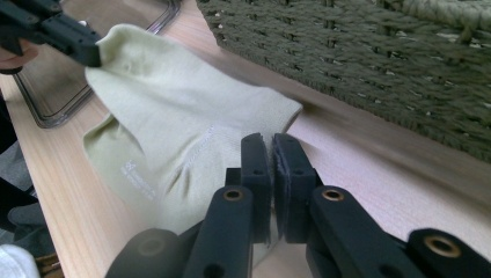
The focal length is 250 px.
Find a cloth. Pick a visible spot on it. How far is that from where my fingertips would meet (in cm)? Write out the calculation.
Where the fingertips would meet: at (264, 152), depth: about 11.2 cm
Cloth: at (162, 147), depth: about 16.9 cm
Forward = object depth - fingertip depth = 16.9 - 11.2 = 5.7 cm
Right of the fingertips: about -6.4 cm
Down from the fingertips: about 0.0 cm
Straight-line distance = sqrt(forward^2 + right^2 + down^2) = sqrt(5.7^2 + (-6.4)^2 + 0.0^2) = 8.6 cm
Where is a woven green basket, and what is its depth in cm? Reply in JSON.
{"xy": [390, 55], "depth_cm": 10.9}
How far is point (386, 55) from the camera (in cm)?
11.0
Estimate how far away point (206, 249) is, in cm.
5.1
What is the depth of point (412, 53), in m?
0.100
